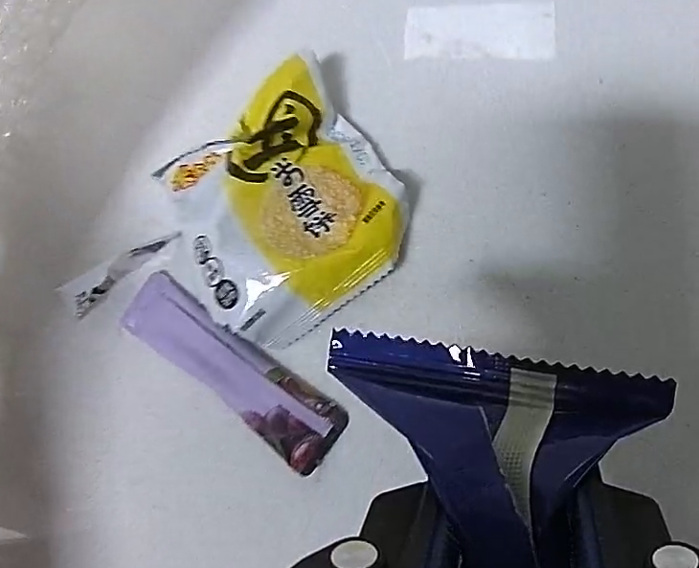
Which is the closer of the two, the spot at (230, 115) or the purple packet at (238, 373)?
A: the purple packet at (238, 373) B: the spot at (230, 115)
A
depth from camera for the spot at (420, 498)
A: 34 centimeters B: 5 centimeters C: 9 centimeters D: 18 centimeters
C
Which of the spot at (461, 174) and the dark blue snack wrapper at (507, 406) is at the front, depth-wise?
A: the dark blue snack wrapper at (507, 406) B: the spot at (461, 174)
A
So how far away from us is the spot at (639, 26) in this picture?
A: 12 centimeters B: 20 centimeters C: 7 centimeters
B
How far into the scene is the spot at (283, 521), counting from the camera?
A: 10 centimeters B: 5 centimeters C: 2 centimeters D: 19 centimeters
D
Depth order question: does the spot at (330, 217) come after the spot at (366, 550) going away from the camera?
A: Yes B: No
A
